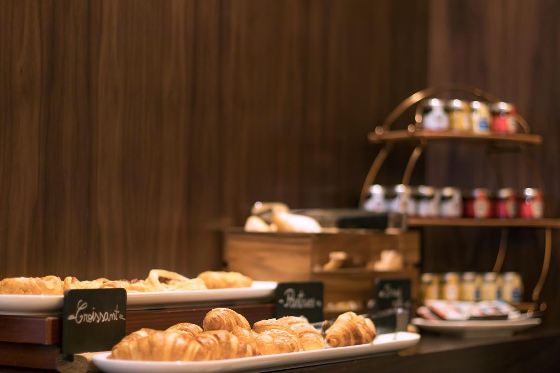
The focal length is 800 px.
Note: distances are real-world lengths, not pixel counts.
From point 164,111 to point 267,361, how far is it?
90 cm

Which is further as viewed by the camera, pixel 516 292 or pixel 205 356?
pixel 516 292

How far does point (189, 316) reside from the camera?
65.4 inches

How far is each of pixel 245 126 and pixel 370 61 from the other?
0.71 meters

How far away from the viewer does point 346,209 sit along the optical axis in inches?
108

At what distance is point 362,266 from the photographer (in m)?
2.24

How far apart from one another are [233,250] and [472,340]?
0.71 m

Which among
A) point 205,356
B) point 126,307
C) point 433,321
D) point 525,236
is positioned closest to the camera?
point 205,356

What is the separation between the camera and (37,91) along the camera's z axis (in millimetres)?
1741

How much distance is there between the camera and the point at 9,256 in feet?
5.50

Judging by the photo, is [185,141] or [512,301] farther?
[512,301]

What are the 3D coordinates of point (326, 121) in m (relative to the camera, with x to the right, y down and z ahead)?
(0.15, -0.21, 2.64)

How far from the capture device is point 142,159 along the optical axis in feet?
6.57

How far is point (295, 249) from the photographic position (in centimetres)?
207

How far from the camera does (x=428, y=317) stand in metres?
2.37

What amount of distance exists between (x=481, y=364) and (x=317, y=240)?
537 millimetres

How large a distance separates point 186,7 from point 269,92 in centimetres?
40

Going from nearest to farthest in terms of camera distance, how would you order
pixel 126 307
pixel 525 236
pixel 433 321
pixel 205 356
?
pixel 205 356 → pixel 126 307 → pixel 433 321 → pixel 525 236

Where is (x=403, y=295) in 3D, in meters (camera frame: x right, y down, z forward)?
(0.35, 0.31, 2.23)

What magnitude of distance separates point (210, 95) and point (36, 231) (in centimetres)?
68

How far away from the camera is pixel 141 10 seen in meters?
2.01

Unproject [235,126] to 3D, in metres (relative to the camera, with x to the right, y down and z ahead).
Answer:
(-0.13, -0.17, 2.29)
